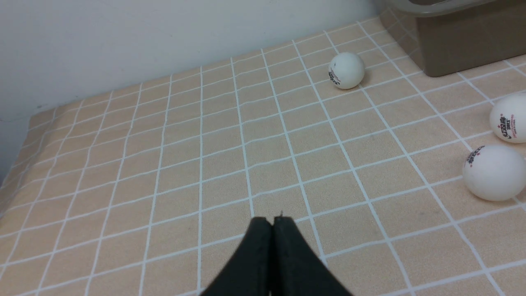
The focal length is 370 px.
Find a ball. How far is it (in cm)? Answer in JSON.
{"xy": [494, 169], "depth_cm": 25.0}
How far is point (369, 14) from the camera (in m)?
0.55
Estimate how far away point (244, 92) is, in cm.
47.5
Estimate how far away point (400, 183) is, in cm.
30.4
